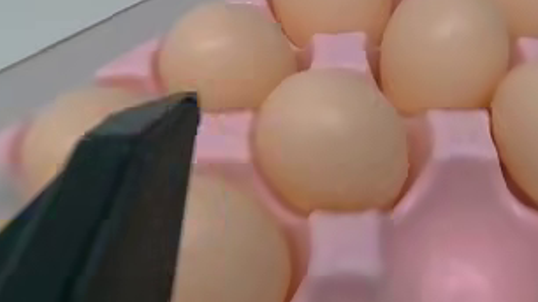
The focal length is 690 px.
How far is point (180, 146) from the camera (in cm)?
9.6
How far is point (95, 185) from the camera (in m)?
0.072
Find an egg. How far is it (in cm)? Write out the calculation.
Pixel: (327, 136)
Opposite edges: (253, 142), (404, 137)
Span in pixels = sqrt((404 - 253)^2 + (142 - 137)^2) = 151 px
Physical span: about 4.0 cm
Depth = focal length * physical span / span in pixels = 690 * 4.0 / 151 = 18.3 cm
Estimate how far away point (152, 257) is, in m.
0.080
